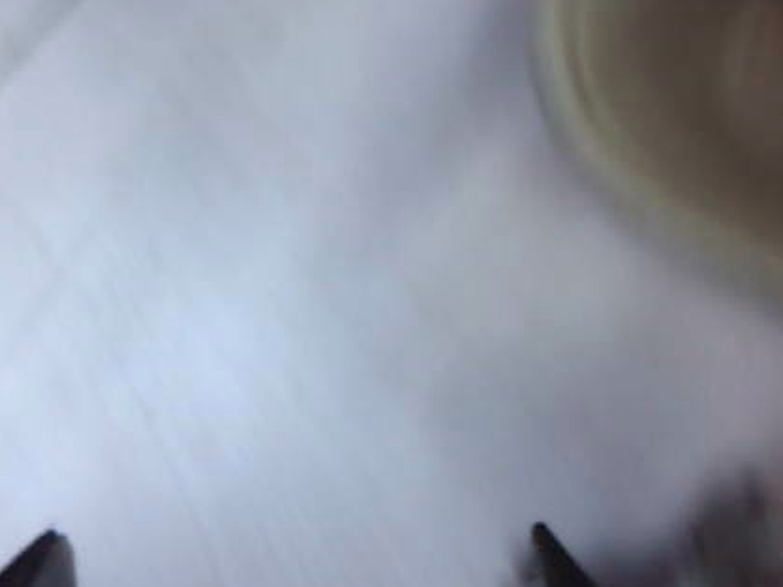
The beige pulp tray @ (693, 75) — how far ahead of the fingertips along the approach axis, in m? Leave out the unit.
0.076
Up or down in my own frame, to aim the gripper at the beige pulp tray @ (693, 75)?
up
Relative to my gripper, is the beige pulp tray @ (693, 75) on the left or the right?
right
